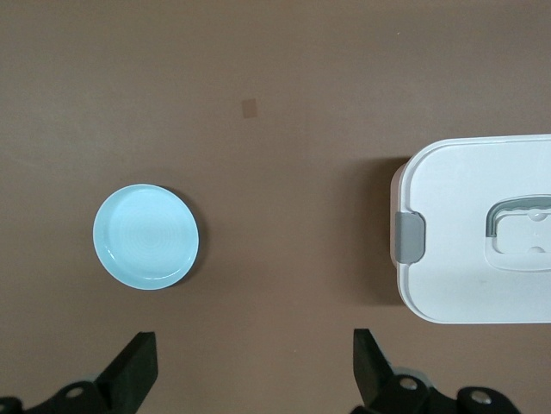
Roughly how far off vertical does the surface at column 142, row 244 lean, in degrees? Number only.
88
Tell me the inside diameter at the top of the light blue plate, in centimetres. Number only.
17.0
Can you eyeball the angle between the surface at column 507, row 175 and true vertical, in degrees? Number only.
87
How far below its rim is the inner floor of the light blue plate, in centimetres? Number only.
1.3
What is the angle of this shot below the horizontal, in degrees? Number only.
82
